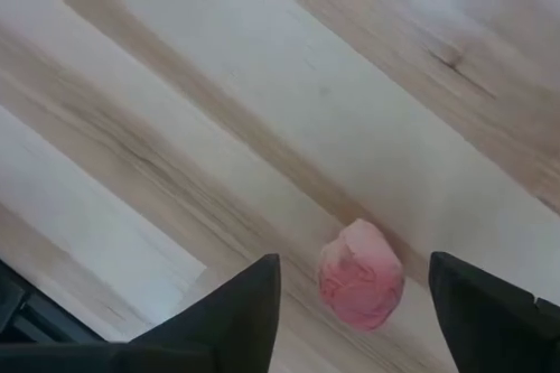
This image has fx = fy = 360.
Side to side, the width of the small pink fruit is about 28 mm.
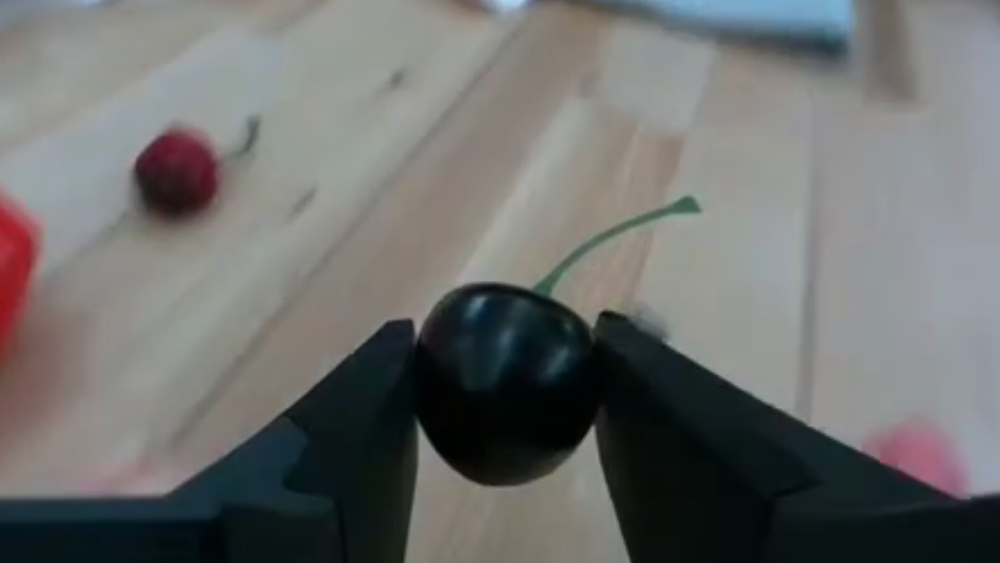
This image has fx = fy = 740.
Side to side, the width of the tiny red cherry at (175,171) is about 23 mm.
